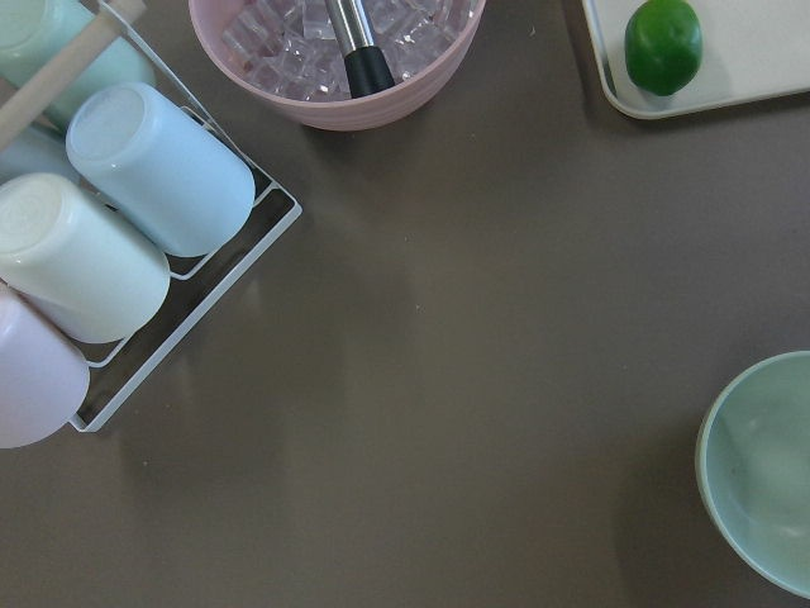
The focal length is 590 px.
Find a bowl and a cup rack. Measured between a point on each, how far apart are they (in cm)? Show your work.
Bowl: pixel (766, 470), depth: about 36.9 cm
Cup rack: pixel (210, 299), depth: about 43.4 cm
Difference across the image: about 38.6 cm
Depth difference = 43.4 - 36.9 = 6.5 cm
Straight-line distance = sqrt(difference across the image^2 + depth difference^2) = sqrt(38.6^2 + 6.5^2) = 39.1 cm
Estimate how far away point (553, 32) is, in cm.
44.9
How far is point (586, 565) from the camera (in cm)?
37.3
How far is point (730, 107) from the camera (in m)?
0.422
